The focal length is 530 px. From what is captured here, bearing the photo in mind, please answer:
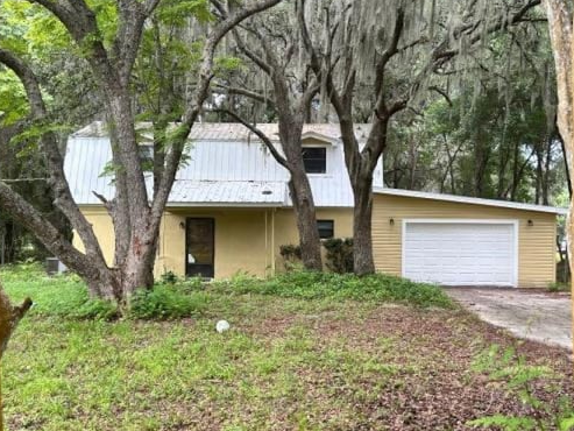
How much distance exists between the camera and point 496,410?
12.4ft

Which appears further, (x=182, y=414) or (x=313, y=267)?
(x=313, y=267)

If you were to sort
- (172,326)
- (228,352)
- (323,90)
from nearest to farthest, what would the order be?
(228,352) < (172,326) < (323,90)

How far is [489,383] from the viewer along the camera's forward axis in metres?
4.44

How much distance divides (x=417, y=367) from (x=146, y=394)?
8.12 ft

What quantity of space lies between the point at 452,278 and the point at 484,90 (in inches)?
207

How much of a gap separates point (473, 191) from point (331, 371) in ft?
63.4

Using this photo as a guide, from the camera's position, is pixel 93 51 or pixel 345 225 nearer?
pixel 93 51

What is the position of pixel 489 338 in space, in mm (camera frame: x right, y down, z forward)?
(2499, 1517, 6497)

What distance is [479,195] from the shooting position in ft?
67.9

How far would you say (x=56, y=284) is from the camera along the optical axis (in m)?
11.7

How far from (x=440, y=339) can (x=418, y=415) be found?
9.08ft

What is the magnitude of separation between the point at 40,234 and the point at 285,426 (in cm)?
507

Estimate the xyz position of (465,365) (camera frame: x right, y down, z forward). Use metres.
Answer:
(1.72, 1.45, 5.08)

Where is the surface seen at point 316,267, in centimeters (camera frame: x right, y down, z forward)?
(69, 123, 1251)

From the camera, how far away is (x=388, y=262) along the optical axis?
574 inches

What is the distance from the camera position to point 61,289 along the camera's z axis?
10.2 metres

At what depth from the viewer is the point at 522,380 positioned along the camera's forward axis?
2.53 meters

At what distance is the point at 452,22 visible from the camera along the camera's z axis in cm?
979

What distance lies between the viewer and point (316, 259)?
41.1 ft

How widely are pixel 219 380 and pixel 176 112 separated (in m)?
5.56

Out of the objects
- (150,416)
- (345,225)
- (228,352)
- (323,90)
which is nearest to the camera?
(150,416)

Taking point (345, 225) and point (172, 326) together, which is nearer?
point (172, 326)
